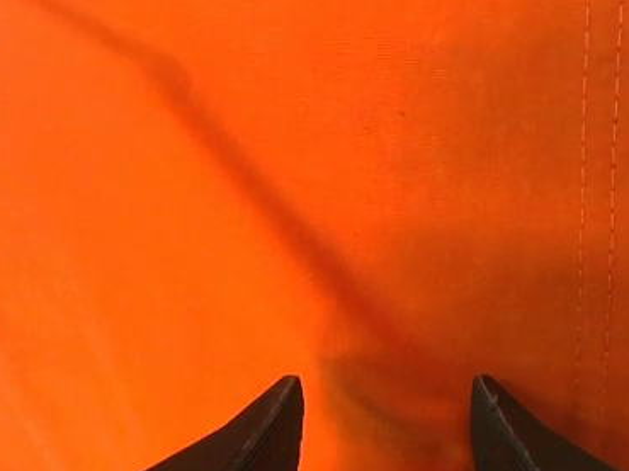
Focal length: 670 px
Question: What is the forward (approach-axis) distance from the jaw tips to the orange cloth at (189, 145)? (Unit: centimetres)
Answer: 5.8 cm

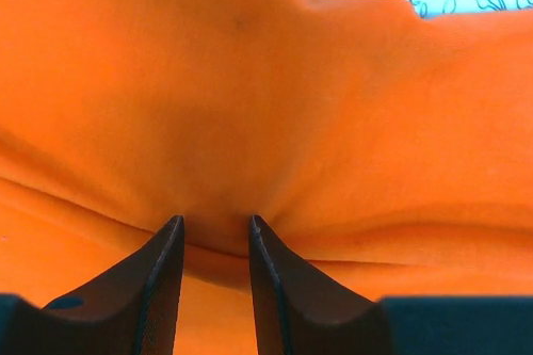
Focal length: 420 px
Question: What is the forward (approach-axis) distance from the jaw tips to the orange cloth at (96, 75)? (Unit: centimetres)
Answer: 3.4 cm

